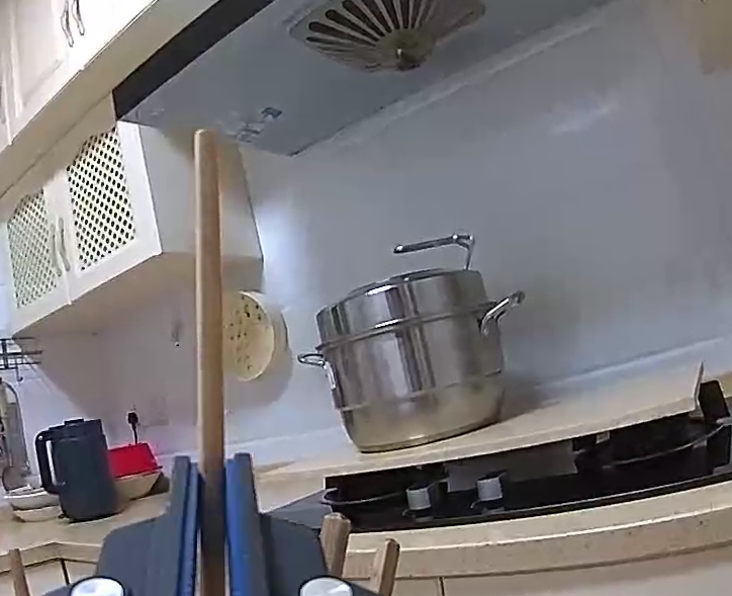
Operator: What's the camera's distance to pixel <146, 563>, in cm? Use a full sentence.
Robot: Pixel <146, 563> has a depth from the camera of 8cm.
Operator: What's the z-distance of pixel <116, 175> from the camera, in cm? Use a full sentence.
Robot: Relative to the camera, pixel <116, 175> sits at a depth of 133cm.
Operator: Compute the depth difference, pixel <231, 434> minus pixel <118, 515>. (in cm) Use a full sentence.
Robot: The camera's distance to pixel <231, 434> is greater than its distance to pixel <118, 515> by 28cm.
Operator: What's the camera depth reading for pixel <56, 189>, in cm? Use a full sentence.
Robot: The z-distance from the camera to pixel <56, 189> is 149cm.
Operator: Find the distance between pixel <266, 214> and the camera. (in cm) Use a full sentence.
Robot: Relative to the camera, pixel <266, 214> sits at a depth of 151cm.
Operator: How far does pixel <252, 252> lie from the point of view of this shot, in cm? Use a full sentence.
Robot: From the lens, pixel <252, 252> is about 149cm away.
